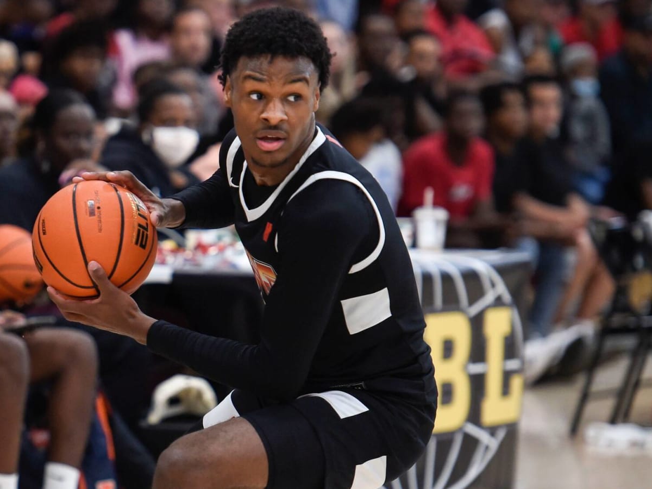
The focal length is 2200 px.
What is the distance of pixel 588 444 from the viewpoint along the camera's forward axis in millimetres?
11693

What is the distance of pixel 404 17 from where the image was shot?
18.6 meters

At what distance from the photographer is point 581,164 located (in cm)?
1745

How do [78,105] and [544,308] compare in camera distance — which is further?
[544,308]

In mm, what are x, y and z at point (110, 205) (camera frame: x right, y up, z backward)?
(-552, 101, -5618)

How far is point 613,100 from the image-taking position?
19.6m

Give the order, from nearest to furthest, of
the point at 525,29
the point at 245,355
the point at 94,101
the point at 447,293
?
the point at 245,355
the point at 447,293
the point at 94,101
the point at 525,29

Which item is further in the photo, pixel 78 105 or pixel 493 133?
pixel 493 133

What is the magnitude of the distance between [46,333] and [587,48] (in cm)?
1282

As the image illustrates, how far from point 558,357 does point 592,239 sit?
219cm

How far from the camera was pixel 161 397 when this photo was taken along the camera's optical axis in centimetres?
951

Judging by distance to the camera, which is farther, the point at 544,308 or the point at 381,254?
the point at 544,308

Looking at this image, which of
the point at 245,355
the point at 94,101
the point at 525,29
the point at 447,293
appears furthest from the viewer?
the point at 525,29

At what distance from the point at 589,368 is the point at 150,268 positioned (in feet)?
25.6

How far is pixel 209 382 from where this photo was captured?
985 cm

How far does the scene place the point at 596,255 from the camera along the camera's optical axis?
1575 centimetres

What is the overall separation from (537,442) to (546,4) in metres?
10.4

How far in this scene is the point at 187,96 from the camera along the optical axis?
11.6 m

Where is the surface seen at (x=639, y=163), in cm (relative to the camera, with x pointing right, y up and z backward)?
(239, 62, -1680)

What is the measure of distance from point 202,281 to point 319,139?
4027 millimetres

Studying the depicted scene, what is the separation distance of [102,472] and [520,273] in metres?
2.23

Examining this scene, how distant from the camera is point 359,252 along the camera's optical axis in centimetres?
514

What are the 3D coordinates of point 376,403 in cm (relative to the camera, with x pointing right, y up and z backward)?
(12, -38, -530)
